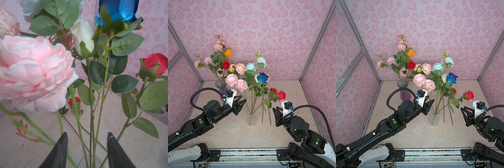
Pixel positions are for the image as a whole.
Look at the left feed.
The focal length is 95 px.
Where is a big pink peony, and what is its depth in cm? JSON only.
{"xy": [31, 72], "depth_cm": 6.5}
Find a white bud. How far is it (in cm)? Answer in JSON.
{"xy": [83, 37], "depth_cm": 15.2}
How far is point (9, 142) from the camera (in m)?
0.408
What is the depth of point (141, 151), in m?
0.433
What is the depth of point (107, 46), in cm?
14.1
